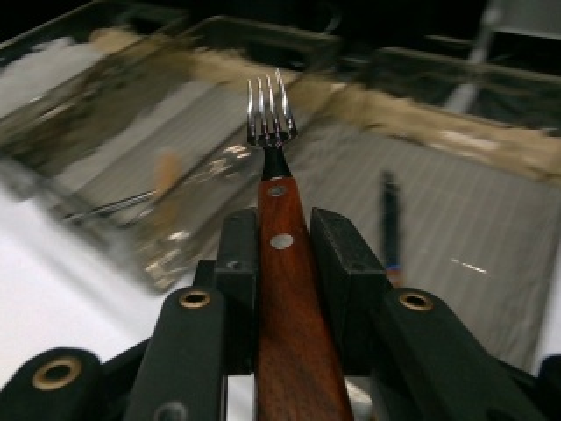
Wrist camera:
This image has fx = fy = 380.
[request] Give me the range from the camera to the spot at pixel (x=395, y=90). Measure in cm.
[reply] 34.4 cm.
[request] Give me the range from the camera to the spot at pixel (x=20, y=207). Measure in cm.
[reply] 32.7 cm.
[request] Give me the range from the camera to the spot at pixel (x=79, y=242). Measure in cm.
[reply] 29.4 cm.
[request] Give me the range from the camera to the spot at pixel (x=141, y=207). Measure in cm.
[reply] 31.7 cm.
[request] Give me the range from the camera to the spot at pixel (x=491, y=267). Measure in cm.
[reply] 26.6 cm.
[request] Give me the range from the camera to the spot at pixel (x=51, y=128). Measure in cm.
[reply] 32.6 cm.
